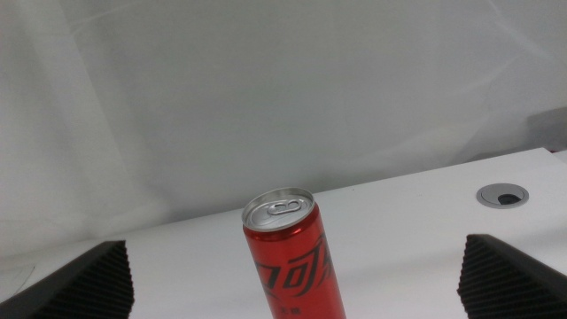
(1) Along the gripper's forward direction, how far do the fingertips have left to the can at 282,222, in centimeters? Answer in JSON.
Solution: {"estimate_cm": 13.2}
